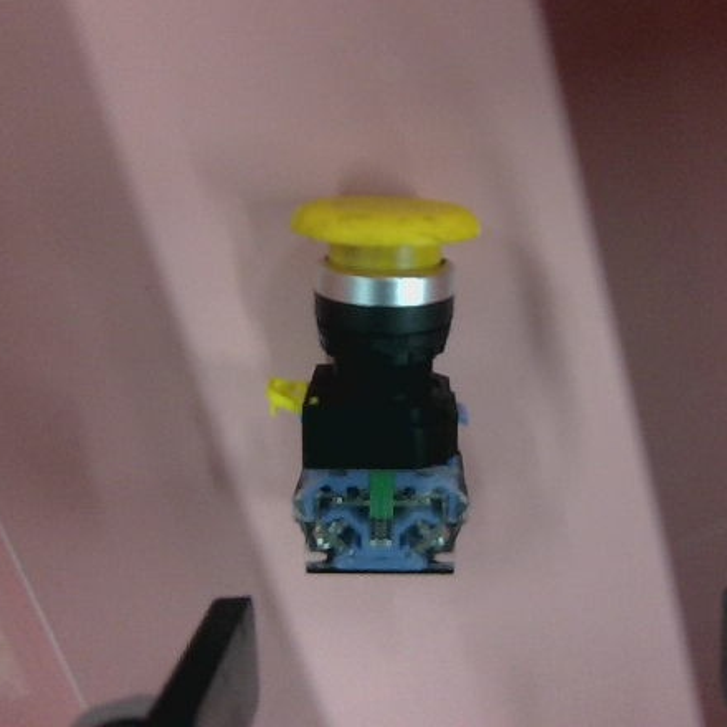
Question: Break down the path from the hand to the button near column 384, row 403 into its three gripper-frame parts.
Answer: Left by 2.0 centimeters; up by 4.4 centimeters; back by 0.2 centimeters

